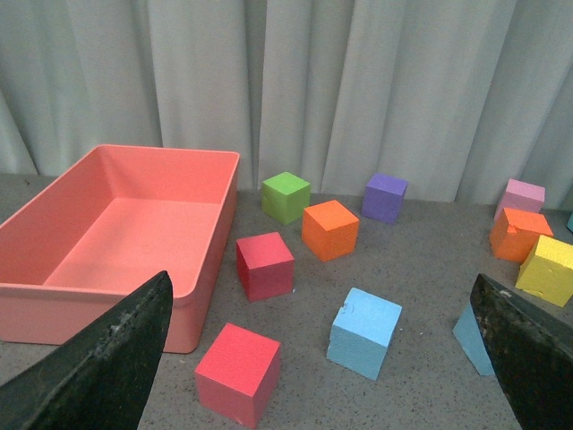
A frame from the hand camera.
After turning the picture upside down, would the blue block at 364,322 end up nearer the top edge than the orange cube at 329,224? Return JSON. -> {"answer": "yes"}
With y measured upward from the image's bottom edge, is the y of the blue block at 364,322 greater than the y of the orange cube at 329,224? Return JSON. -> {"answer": "no"}
